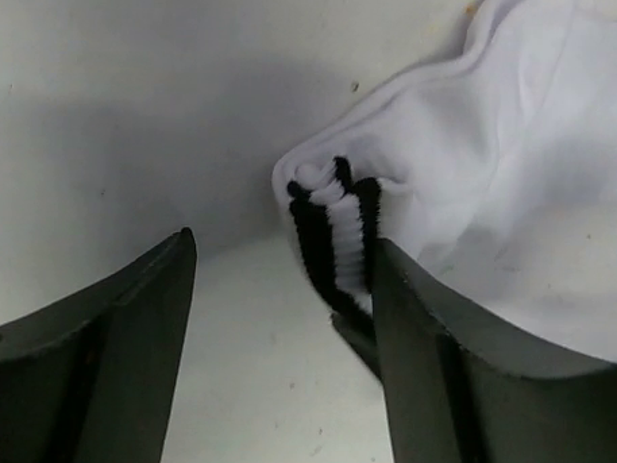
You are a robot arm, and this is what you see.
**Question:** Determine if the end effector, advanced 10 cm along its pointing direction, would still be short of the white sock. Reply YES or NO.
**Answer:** NO.

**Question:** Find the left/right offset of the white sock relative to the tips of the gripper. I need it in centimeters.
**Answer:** 10.6 cm right.

